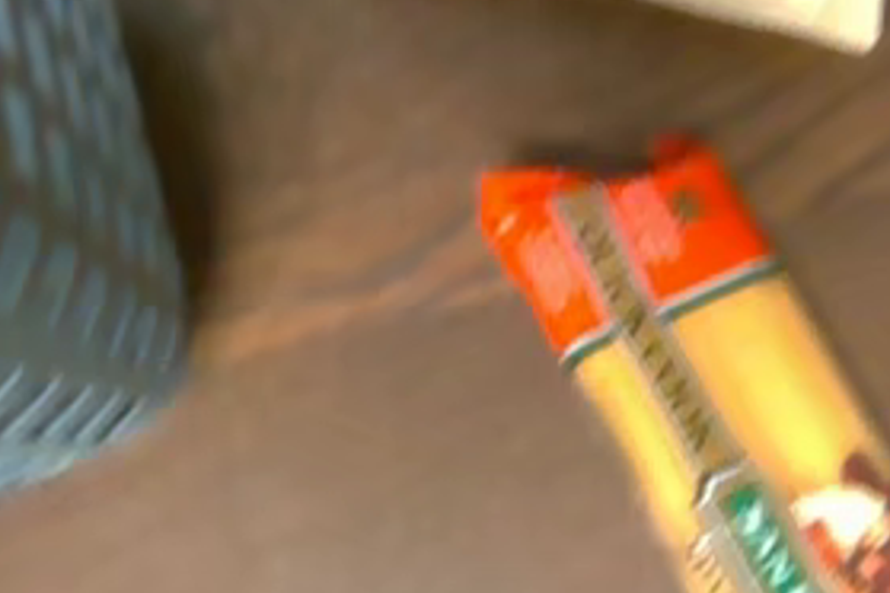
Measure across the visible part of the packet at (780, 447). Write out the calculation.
Actual span: about 7.4 cm
Opposite edges: (651, 517), (858, 405)
Span in pixels = sqrt((858 - 651)^2 + (517 - 405)^2) = 235 px
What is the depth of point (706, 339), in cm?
32.2
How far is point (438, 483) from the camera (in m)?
0.35
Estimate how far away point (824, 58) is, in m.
0.39
